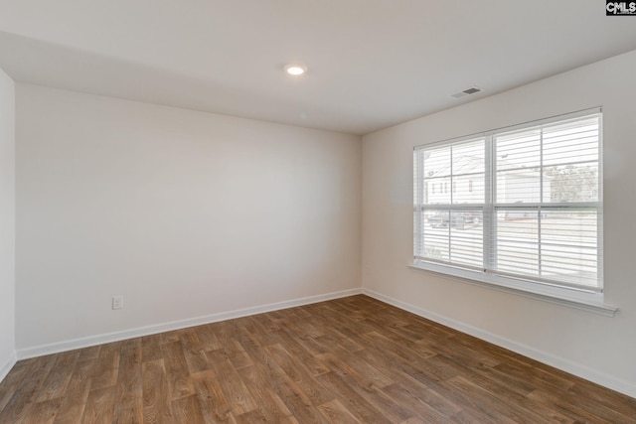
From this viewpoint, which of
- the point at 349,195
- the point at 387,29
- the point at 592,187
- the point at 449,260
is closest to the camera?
the point at 387,29

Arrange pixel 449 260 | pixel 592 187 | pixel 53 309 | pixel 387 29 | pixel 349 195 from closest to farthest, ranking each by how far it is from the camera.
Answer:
pixel 387 29
pixel 592 187
pixel 53 309
pixel 449 260
pixel 349 195

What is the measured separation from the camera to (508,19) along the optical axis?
1.82m

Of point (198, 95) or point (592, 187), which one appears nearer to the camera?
point (592, 187)

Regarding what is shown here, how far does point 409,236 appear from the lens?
13.0 ft

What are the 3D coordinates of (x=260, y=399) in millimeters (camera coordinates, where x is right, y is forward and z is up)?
(-402, 2172, -1321)

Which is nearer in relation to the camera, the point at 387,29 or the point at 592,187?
the point at 387,29

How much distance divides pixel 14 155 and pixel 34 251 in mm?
857

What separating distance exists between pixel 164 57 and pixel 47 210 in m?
1.83

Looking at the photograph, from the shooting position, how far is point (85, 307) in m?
2.98

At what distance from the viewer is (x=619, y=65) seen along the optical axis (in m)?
2.24

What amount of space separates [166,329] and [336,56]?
3.18 m

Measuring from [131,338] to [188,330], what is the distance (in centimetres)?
53

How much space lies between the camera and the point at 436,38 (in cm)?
203

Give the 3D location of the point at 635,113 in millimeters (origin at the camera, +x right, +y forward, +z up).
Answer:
(2229, 2168, 691)

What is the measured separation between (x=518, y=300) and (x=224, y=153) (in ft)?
11.2

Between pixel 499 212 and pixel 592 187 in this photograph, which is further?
pixel 499 212

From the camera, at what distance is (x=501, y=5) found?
1699 mm

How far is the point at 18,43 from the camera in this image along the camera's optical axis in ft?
6.73

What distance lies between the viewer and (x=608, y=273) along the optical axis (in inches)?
90.7

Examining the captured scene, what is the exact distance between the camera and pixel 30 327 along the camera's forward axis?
9.05ft

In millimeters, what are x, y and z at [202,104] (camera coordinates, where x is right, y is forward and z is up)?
(-1233, 3289, 1143)

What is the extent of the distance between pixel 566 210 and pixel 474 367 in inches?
59.6
